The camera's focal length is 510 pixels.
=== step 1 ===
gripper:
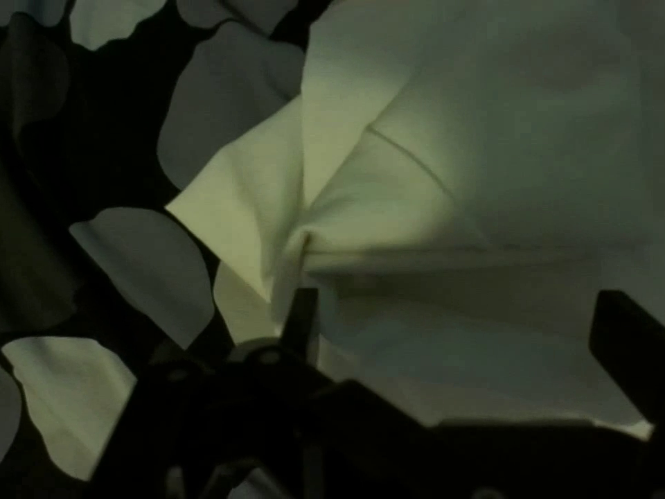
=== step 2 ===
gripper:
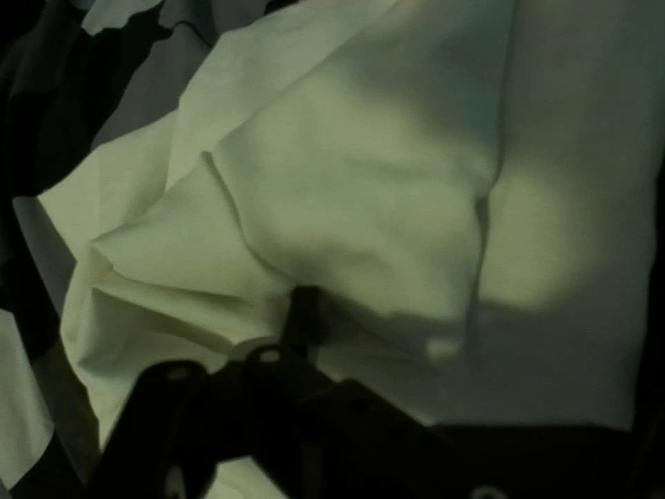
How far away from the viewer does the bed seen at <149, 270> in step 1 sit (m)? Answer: About 0.293 meters
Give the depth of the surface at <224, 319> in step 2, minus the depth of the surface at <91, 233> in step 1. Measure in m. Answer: -0.144 meters
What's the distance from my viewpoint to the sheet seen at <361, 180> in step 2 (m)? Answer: About 0.141 meters
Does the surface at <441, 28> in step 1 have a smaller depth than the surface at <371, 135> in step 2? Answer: No
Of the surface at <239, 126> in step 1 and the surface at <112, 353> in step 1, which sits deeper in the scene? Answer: The surface at <112, 353> in step 1
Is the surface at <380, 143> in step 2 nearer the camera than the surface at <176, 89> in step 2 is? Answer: Yes
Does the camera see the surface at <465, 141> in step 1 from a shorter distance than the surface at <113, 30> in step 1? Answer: Yes
